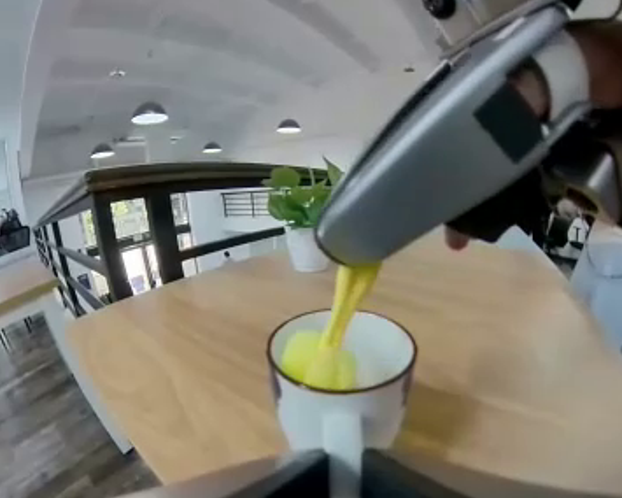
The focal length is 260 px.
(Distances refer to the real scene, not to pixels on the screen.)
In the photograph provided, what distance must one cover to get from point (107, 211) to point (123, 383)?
0.479m

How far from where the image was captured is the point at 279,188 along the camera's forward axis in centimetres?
57.1

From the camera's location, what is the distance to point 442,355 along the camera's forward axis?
259 mm

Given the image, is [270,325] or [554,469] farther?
[270,325]

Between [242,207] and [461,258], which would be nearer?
[461,258]

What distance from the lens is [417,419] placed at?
0.173 m

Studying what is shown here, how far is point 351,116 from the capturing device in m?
5.854

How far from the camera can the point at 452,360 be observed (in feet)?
0.815

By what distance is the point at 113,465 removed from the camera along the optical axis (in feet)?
2.439

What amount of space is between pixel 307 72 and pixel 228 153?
2.958 metres

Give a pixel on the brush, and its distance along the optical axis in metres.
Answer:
(335, 346), 0.119 metres

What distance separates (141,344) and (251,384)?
0.181m

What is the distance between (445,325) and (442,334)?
2.9cm

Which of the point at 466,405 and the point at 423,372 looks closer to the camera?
the point at 466,405

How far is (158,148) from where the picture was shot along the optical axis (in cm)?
570.4

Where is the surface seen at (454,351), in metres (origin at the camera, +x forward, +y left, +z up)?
(0.264, -0.168, -0.114)

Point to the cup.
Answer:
(340, 395)

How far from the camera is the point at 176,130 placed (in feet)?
19.622

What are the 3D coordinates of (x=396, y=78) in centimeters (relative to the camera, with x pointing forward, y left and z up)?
(517.0, -166.4, 363.9)
